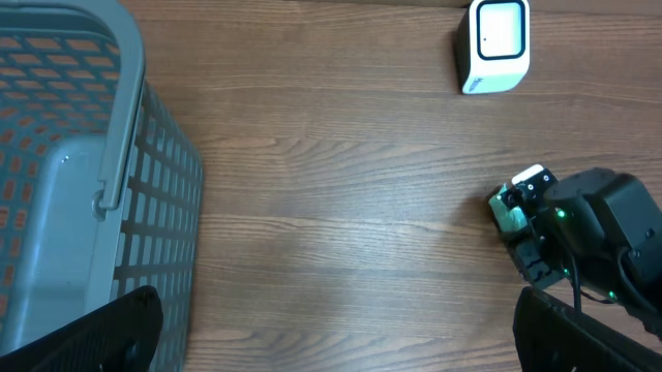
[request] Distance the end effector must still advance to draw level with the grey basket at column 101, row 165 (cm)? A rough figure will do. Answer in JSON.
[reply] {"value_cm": 13}
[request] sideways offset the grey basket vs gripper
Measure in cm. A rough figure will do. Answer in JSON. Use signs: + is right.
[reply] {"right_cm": -15}
